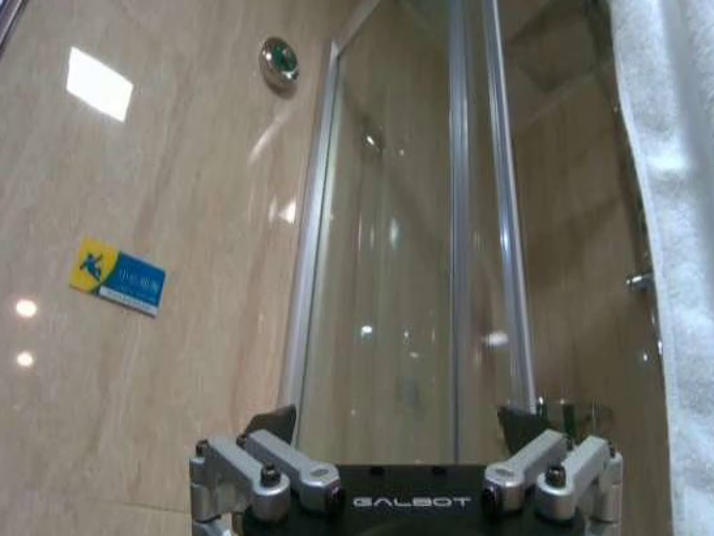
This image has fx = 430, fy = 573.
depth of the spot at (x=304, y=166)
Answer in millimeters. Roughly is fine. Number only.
933
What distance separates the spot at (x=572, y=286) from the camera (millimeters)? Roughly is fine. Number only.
1243
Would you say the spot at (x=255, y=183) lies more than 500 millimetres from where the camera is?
yes
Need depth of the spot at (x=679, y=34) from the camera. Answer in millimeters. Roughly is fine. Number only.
405
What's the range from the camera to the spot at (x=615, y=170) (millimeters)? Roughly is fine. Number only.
1237
